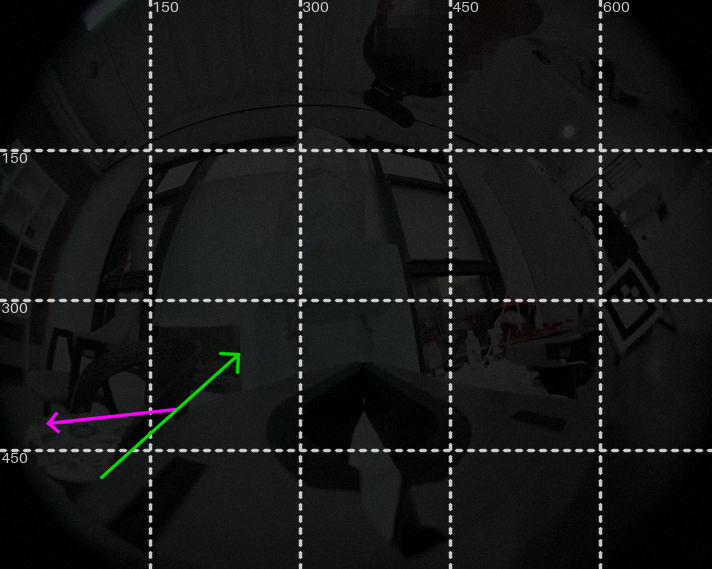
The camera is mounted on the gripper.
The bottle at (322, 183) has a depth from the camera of 397 mm.
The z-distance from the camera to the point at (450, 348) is 1036 mm.
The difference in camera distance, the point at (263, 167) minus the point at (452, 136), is -216 mm.
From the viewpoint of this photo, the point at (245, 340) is 229 mm away.
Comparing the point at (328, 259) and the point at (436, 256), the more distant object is the point at (436, 256).
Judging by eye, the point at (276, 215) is 1067 mm from the camera.
